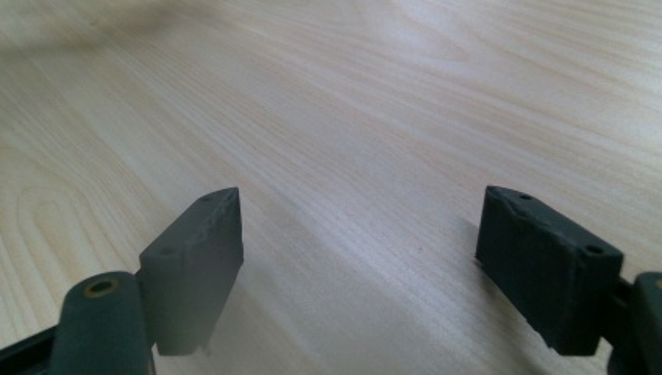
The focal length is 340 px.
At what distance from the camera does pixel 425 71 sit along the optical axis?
150mm

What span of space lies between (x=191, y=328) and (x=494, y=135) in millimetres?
119

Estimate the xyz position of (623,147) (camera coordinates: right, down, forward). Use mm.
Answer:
(103, -14, 118)

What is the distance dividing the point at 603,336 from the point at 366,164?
0.08m

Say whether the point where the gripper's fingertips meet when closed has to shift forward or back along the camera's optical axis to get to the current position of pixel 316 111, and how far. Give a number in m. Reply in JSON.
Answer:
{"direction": "forward", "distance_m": 0.034}

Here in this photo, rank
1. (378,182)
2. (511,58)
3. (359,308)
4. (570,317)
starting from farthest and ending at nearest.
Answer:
1. (511,58)
2. (378,182)
3. (359,308)
4. (570,317)

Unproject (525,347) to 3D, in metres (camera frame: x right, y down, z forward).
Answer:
(0.053, 0.044, 0.091)

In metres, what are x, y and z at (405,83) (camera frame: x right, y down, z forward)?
(0.033, -0.045, 0.148)

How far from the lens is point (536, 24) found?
0.516 feet

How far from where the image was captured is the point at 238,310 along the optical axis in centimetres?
10.7

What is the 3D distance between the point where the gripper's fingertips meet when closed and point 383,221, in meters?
0.01

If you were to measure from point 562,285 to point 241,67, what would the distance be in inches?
6.21

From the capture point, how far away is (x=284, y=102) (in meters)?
0.15

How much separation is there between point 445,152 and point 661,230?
67 mm

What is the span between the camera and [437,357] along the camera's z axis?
0.09m

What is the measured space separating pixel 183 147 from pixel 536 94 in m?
0.15

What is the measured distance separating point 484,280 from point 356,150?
0.06 metres

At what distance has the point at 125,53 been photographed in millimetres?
188

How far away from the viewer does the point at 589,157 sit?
0.388 feet

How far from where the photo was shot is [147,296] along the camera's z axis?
6.1cm

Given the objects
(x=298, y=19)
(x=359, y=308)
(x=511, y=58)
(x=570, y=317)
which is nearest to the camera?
(x=570, y=317)

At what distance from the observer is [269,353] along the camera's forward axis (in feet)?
0.32

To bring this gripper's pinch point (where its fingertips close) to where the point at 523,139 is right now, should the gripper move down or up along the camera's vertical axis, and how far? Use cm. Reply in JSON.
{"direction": "up", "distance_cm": 2.4}

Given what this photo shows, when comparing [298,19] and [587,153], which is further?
[298,19]

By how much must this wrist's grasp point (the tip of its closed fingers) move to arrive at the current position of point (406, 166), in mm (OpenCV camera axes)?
(19, -14, 14)

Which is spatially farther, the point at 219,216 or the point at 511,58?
the point at 511,58
